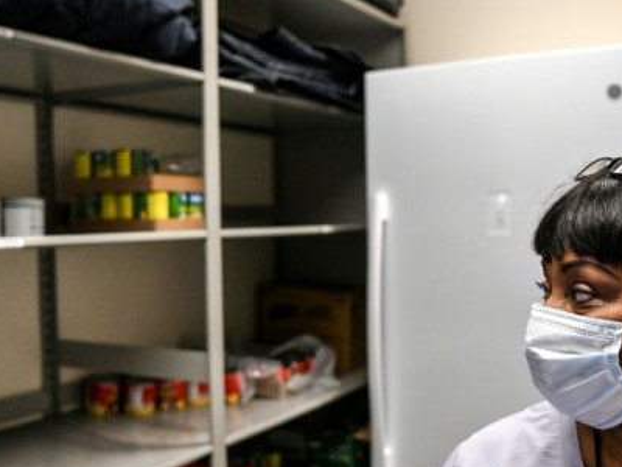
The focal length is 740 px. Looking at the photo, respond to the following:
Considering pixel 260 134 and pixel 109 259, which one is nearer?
pixel 109 259

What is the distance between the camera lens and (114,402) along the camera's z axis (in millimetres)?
2249

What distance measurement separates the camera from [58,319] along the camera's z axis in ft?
7.27

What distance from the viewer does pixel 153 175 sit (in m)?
1.93

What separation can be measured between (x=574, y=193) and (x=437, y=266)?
1126mm

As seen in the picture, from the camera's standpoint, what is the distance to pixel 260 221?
311cm

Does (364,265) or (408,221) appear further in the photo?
(364,265)

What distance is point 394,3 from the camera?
2.89m

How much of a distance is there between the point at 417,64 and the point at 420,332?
1.23 m

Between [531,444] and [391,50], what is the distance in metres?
2.12

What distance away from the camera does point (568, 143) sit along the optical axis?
80.7 inches

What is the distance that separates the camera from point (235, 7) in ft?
8.61

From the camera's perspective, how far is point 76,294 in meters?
2.27

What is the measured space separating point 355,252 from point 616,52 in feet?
4.53

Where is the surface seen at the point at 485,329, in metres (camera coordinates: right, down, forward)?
(0.52, 0.28, 2.17)

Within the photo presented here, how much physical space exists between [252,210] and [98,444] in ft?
4.29

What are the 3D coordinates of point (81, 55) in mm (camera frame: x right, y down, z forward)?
(-489, -380, 1620)

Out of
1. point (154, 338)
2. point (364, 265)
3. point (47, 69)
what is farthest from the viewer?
point (364, 265)

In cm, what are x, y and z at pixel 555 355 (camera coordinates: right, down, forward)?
(37, 18, 109)

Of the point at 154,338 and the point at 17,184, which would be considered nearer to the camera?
the point at 17,184

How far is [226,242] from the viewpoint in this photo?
2.93m

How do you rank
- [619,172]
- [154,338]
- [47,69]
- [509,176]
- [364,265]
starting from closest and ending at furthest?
[619,172]
[47,69]
[509,176]
[154,338]
[364,265]

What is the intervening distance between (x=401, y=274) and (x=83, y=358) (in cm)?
98
